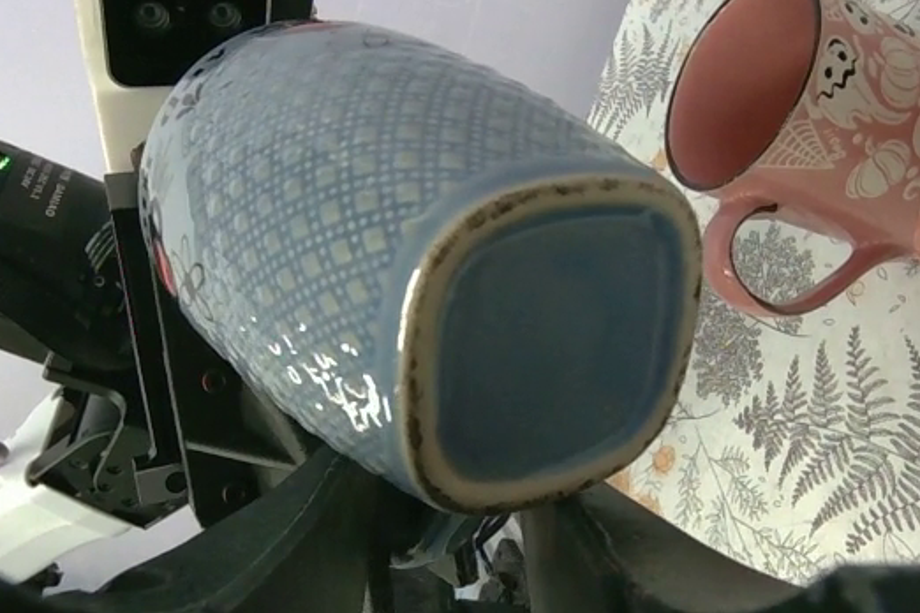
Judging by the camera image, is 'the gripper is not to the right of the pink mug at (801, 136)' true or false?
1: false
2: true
2
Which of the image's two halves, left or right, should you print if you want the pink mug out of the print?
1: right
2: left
2
